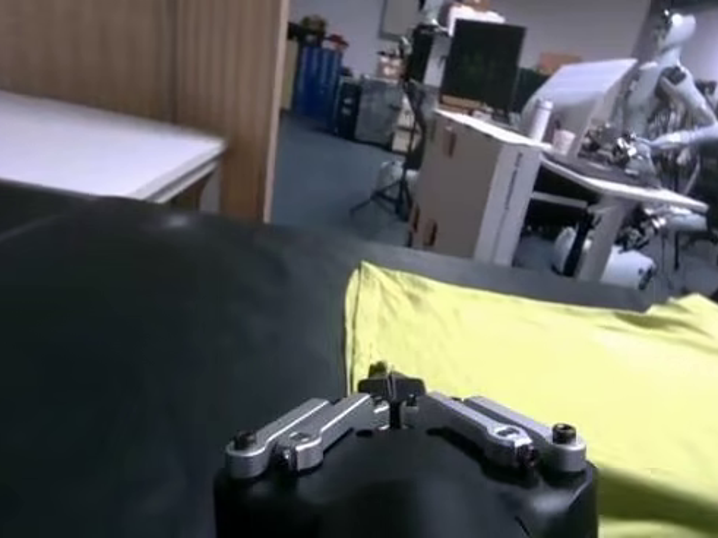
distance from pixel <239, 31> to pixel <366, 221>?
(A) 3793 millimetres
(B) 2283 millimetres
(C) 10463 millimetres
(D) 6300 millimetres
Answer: (B) 2283 millimetres
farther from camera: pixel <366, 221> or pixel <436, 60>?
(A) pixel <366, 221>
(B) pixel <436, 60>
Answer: (A) pixel <366, 221>
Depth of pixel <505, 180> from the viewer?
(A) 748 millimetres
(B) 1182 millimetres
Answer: (B) 1182 millimetres
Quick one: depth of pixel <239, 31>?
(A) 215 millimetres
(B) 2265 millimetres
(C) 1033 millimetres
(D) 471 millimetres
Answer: (C) 1033 millimetres
